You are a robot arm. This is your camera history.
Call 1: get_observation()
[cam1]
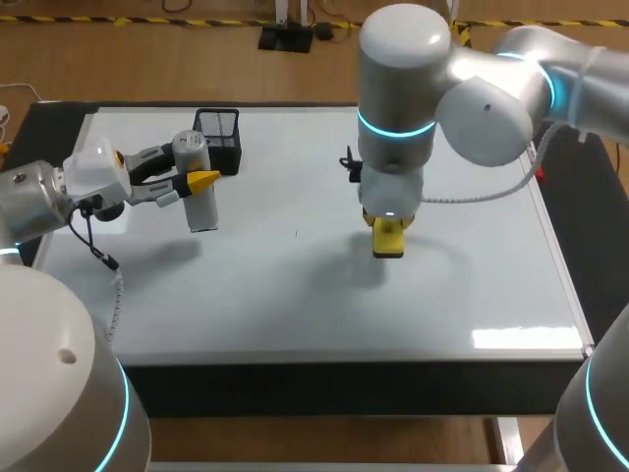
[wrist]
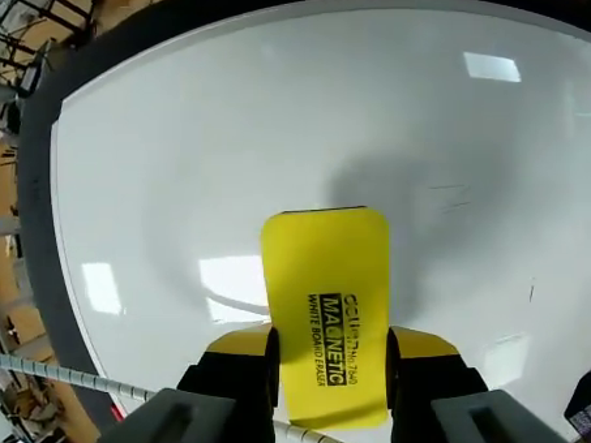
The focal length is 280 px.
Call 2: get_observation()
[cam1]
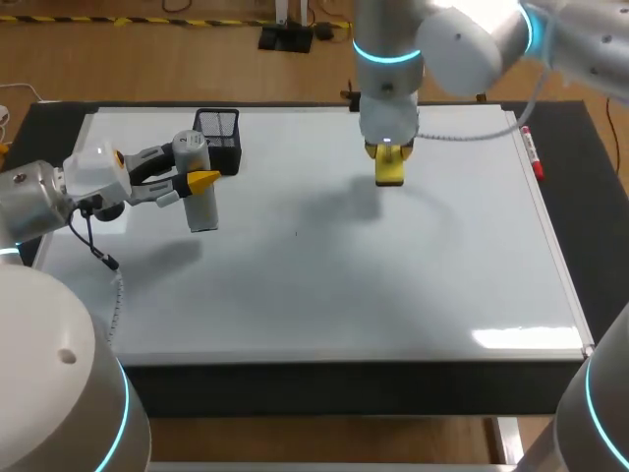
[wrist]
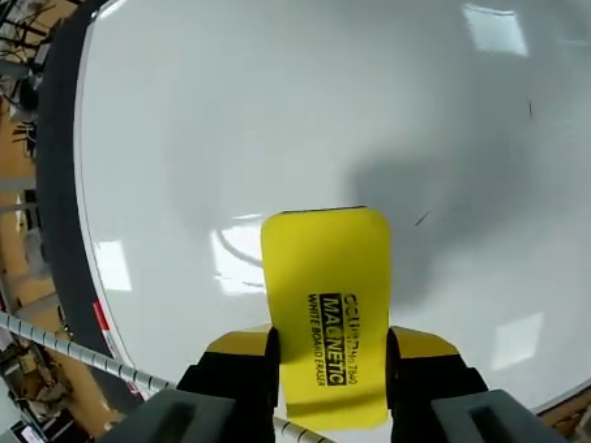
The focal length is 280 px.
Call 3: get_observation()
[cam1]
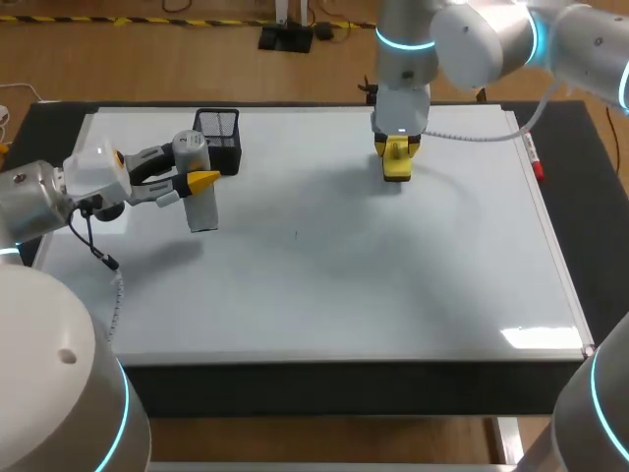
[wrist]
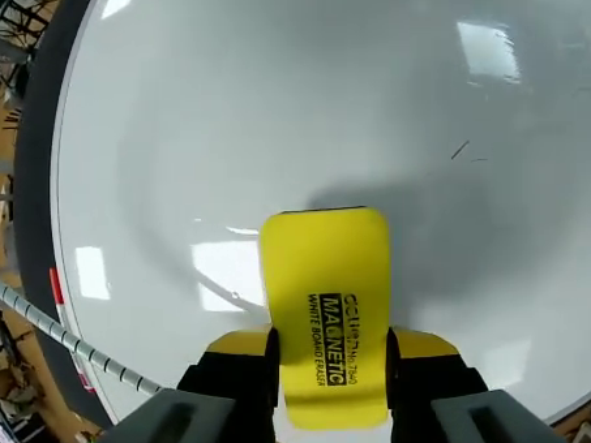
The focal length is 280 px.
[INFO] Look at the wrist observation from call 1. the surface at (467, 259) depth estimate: 15.7 cm
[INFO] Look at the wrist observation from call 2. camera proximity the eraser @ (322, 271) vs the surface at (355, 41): the eraser @ (322, 271)
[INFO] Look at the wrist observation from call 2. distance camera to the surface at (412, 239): 17.9 cm
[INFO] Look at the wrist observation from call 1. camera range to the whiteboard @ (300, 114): 16.7 cm
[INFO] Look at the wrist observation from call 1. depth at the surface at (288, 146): 17.0 cm
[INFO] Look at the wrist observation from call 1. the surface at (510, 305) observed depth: 15.4 cm
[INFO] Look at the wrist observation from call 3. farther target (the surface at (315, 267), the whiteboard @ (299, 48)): the whiteboard @ (299, 48)
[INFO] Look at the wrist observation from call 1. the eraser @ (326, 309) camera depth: 9.6 cm
